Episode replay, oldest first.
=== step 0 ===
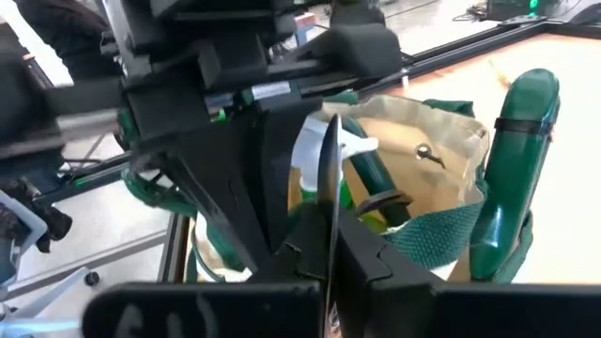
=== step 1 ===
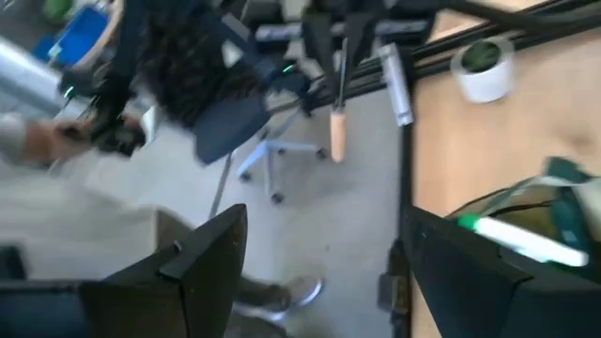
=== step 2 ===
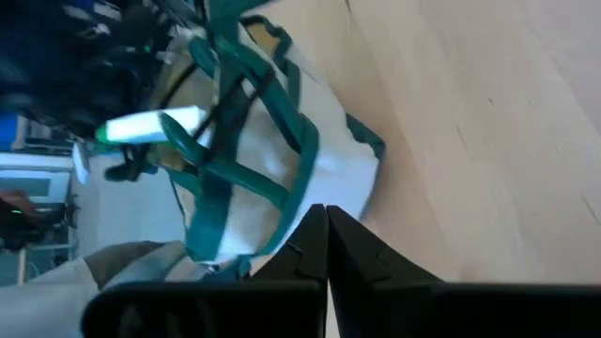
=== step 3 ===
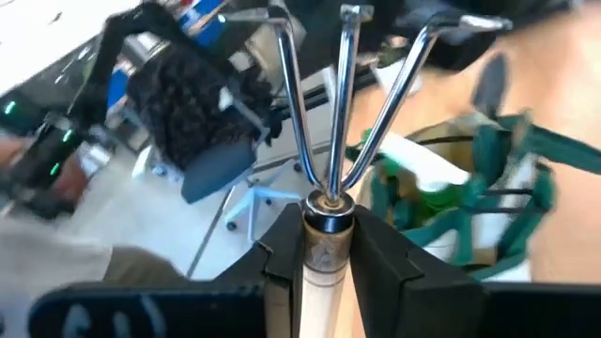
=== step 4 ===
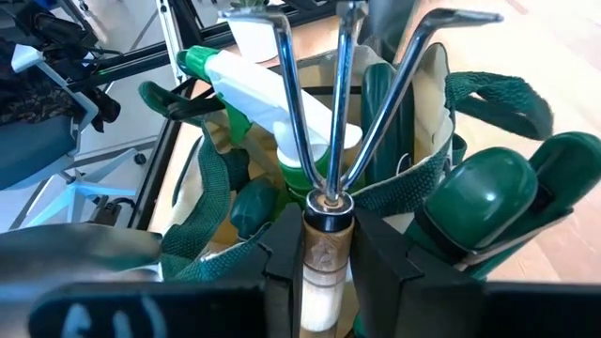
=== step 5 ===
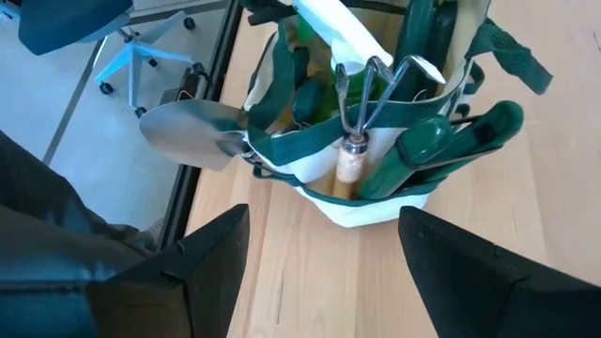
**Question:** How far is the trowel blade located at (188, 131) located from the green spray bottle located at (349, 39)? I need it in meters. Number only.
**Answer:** 0.11

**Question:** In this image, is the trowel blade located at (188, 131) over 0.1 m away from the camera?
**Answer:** Yep.

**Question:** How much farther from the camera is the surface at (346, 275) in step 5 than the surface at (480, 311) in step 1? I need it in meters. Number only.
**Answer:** 0.20

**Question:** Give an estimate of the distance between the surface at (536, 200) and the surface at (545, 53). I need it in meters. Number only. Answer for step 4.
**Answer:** 0.33

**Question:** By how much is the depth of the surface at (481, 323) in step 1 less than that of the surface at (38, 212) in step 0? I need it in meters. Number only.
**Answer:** 1.20

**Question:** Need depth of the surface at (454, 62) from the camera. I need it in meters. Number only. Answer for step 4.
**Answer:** 0.36

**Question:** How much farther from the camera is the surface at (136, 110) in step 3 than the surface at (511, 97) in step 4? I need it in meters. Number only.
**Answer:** 1.60

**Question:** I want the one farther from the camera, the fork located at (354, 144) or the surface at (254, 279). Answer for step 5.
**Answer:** surface at (254, 279)

